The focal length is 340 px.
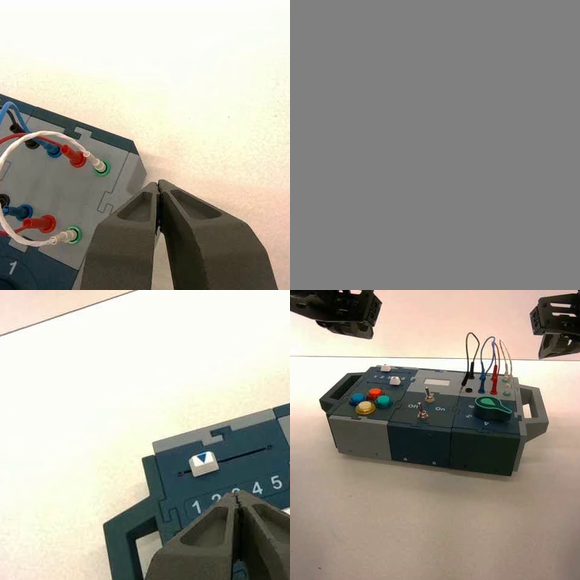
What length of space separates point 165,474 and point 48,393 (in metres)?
0.223

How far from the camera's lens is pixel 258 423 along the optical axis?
25.3 centimetres

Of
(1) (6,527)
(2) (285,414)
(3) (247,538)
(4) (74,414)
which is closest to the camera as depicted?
(3) (247,538)

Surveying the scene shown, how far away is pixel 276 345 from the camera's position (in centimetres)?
38.6

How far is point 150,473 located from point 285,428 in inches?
4.23

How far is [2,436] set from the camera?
15.90 inches

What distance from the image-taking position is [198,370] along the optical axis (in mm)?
392

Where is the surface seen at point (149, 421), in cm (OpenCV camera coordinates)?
(0.7, -1.4, 37.4)

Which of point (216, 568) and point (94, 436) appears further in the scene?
point (94, 436)

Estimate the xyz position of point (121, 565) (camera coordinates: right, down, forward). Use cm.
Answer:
(-1.5, 8.6, 22.8)

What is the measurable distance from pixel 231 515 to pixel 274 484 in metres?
0.138

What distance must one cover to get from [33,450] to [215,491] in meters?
0.226

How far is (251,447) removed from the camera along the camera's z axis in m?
0.245

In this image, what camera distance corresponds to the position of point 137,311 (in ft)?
1.482

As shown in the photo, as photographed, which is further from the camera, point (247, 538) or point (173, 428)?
point (173, 428)

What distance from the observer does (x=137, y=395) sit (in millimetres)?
393

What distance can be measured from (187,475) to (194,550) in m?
0.164

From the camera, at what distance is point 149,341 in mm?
426

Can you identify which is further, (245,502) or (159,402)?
(159,402)

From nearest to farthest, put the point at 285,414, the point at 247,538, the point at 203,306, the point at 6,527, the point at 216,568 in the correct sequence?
the point at 216,568 → the point at 247,538 → the point at 285,414 → the point at 6,527 → the point at 203,306

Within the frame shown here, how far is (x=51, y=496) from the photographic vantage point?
1.177 feet

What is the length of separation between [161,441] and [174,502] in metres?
0.049

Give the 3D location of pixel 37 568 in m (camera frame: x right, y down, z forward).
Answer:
(-0.095, 0.122, 0.328)
